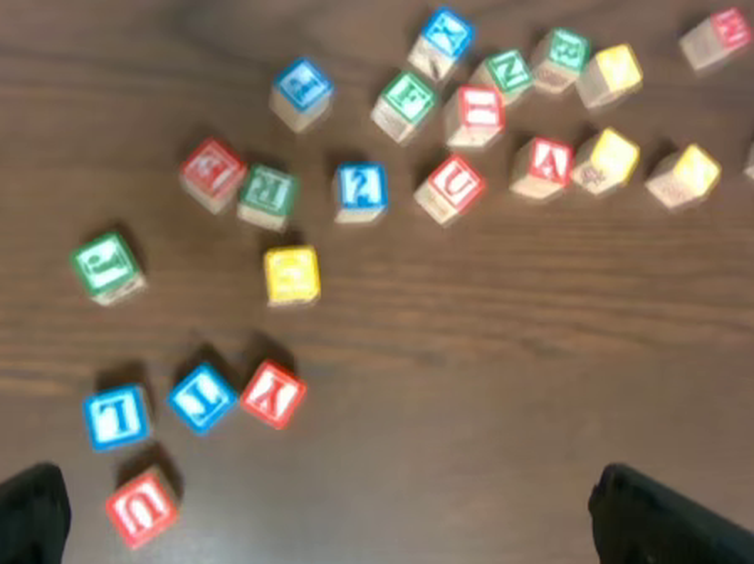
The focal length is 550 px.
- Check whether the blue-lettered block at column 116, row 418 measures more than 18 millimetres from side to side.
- yes
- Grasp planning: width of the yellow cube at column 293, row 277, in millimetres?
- 32 millimetres
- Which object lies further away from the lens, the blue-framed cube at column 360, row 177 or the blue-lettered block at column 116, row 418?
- the blue-framed cube
